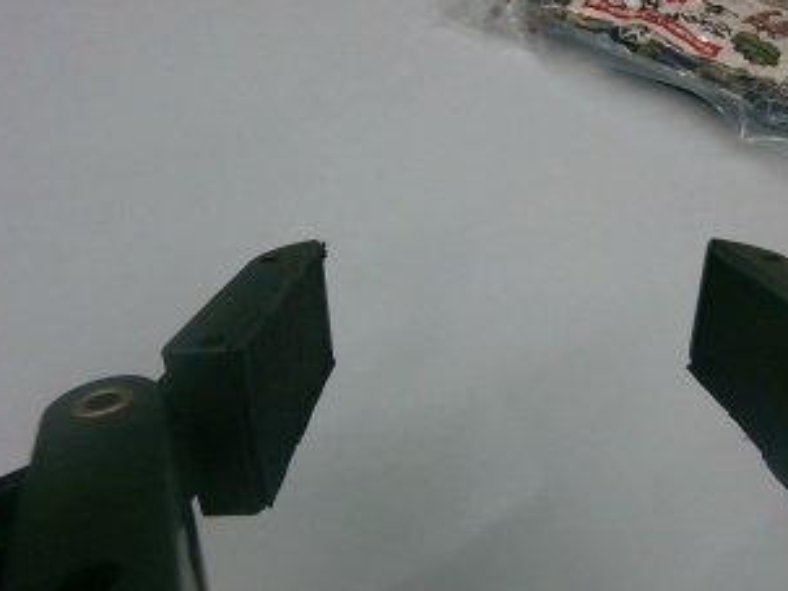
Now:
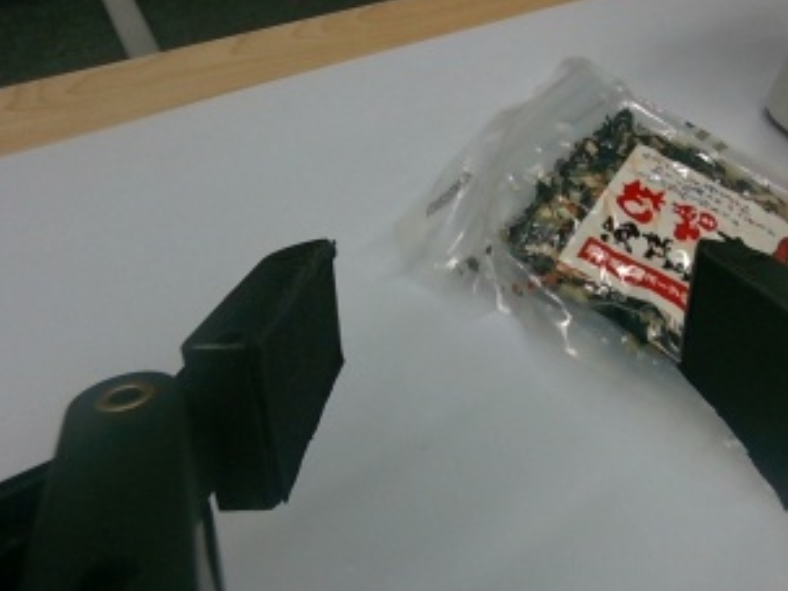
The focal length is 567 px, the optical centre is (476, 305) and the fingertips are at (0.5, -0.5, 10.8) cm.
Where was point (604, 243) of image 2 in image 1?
out of view
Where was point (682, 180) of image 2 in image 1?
out of view
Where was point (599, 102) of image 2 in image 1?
out of view
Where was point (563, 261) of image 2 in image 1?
[570, 8]
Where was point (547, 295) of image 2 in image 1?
[557, 26]
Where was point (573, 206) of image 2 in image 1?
out of view
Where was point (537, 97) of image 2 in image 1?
out of view
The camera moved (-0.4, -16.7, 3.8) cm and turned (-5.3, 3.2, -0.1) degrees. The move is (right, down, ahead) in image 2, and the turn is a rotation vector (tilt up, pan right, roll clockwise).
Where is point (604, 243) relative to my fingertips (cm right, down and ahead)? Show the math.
Same point in image 1: out of view, so can't triangulate
Depth by eye ≈ 25.9 cm
Right of the camera = (x - centre x) · depth / focal length = (604 - 476) · 25.9 / 567 = 5.8 cm
Down from the camera = (y - centre y) · depth / focal length = (243 - 305) · 25.9 / 567 = -2.8 cm
From the fingertips = (right, down, depth) - fingertips = (5.8, -2.8, 25.9) - (0.5, -0.5, 10.8) = (5.3, -2.3, 15.1) cm
Is that point where the fingertips would close? no
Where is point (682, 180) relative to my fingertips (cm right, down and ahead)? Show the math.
Same point in image 1: out of view, so can't triangulate
Depth by eye ≈ 28.9 cm
Right of the camera = (x - centre x) · depth / focal length = (682 - 476) · 28.9 / 567 = 10.5 cm
Down from the camera = (y - centre y) · depth / focal length = (180 - 305) · 28.9 / 567 = -6.4 cm
From the fingertips = (right, down, depth) - fingertips = (10.5, -6.4, 28.9) - (0.5, -0.5, 10.8) = (10.0, -5.9, 18.1) cm
Is that point where the fingertips would close? no
